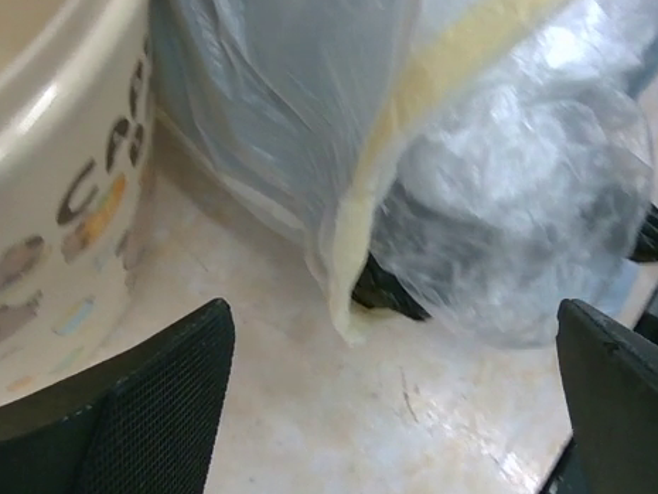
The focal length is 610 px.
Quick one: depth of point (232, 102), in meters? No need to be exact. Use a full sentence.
From the lens, point (232, 102) is about 0.22 m away.
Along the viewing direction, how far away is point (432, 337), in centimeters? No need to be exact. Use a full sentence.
Point (432, 337) lies at roughly 37 cm from the camera.
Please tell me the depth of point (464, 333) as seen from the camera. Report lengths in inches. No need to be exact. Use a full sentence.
The depth of point (464, 333) is 9 in.
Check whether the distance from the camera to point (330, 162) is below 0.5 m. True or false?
true
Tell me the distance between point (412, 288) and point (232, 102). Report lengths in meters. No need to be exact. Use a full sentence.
Point (412, 288) and point (232, 102) are 0.10 m apart.
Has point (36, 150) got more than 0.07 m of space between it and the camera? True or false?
true
